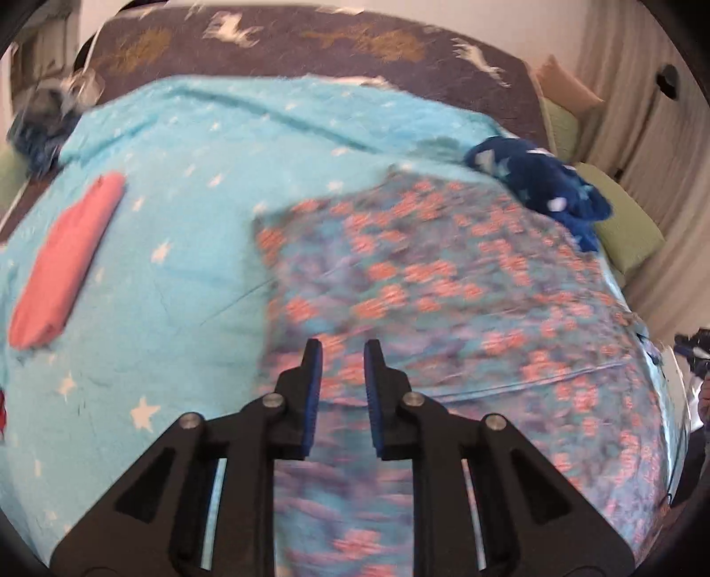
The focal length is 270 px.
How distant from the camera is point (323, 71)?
0.657 metres

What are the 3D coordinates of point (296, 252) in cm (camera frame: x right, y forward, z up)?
(-3.5, 19.9, 2.1)

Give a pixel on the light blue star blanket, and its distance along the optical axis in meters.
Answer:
[187,231], 0.221 meters

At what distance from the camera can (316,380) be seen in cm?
9.3

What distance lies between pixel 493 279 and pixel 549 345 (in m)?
0.079

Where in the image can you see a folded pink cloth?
(67, 262)

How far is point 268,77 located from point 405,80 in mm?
433

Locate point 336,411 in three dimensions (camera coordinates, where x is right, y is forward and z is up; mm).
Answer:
(-4, 126, -65)

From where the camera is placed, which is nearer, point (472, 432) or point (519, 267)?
point (472, 432)

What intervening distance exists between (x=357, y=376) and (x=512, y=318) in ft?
0.459

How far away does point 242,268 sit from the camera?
0.195 metres

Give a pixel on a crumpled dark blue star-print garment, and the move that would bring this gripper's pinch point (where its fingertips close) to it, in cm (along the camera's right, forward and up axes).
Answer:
[542,178], offset (30.6, 18.7, 19.4)

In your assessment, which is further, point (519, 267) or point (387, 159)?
point (387, 159)

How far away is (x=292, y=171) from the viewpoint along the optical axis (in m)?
0.304

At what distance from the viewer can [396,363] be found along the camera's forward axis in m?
0.151

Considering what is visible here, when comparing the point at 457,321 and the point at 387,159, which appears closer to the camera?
the point at 457,321

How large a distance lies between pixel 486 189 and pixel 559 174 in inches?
5.46

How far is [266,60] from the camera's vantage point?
0.633 metres

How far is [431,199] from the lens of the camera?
29.6 cm

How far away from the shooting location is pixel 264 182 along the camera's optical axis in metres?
0.283

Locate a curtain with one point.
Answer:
[640,110]
